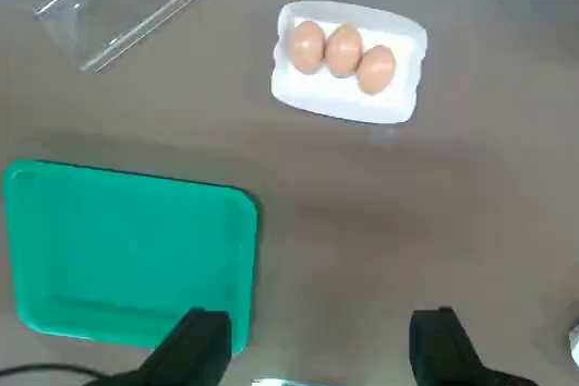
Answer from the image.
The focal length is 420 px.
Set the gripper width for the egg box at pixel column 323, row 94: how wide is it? 175 mm
